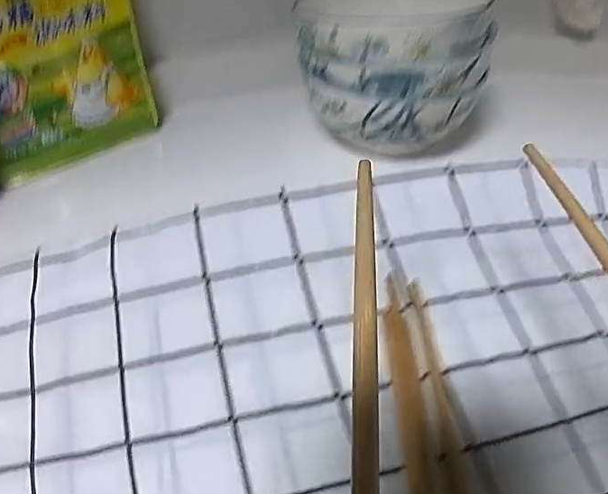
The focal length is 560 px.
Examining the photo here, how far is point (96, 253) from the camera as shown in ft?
0.94

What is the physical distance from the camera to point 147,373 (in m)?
0.24

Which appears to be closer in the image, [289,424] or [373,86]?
[289,424]

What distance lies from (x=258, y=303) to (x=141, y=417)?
0.258 feet

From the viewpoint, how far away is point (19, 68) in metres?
0.33

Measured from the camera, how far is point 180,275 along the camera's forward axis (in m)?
0.28

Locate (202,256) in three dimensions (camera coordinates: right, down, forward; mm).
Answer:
(-52, 4, 284)

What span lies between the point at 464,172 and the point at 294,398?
0.545 feet

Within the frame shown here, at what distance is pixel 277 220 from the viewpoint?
11.60 inches

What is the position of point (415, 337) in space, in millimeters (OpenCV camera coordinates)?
(52, 42, 251)

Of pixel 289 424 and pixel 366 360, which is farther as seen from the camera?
pixel 289 424

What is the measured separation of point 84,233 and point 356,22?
19.6cm

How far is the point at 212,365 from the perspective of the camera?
0.24m

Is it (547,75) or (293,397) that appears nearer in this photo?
(293,397)

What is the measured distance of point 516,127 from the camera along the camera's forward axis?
392mm

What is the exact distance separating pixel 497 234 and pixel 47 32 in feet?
1.04

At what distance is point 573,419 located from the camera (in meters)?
0.22

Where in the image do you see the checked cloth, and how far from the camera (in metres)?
(149, 413), 0.229 metres
